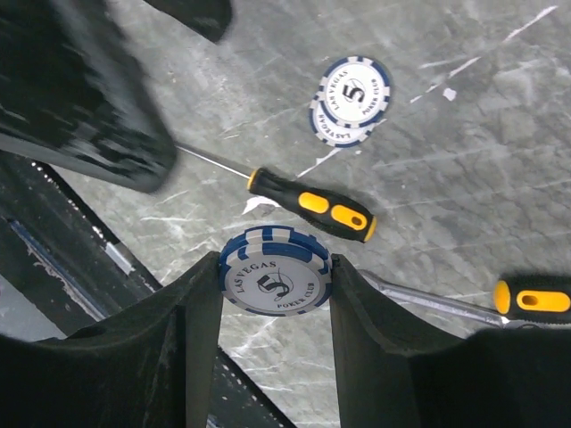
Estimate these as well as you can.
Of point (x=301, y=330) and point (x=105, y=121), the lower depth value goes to point (x=105, y=121).
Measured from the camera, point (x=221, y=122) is 25.1 centimetres away.
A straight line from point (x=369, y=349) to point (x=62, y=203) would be 30.3 centimetres long.
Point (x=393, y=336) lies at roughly 7.1 centimetres from the camera.
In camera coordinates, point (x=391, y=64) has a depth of 21.6 centimetres.
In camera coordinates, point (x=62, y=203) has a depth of 30.4 centimetres.
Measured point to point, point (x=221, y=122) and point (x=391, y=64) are 10.9 centimetres apart.
